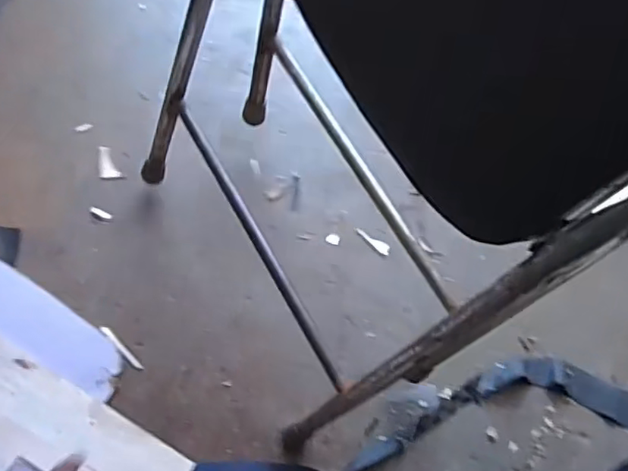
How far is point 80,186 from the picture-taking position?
83.7 centimetres

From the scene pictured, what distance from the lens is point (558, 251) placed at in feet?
1.221

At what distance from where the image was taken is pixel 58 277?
30.13 inches

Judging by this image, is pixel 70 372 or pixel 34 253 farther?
pixel 34 253

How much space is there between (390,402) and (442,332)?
0.302m

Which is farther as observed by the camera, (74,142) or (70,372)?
(74,142)

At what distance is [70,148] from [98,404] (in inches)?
15.28

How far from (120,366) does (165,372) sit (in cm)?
5.7

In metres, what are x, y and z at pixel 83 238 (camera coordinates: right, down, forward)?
(-0.318, 0.004, 0.797)

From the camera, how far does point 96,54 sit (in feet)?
3.094

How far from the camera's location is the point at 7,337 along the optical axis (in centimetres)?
70.8

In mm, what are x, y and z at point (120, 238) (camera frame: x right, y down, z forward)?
(-268, 4, 804)

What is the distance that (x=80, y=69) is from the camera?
92.9 centimetres

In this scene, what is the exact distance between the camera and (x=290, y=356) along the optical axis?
29.88 inches

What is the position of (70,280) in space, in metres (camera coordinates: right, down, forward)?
(-0.327, 0.059, 0.767)

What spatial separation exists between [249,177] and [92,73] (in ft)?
1.020

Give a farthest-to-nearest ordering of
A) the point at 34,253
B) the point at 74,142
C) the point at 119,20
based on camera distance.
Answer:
1. the point at 119,20
2. the point at 74,142
3. the point at 34,253

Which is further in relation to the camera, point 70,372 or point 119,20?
point 119,20

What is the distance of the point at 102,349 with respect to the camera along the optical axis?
0.729m

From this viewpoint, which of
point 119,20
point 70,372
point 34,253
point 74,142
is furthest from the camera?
point 119,20

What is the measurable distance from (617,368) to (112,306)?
2.158ft

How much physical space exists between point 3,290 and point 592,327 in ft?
2.530

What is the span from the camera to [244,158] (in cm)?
87.5
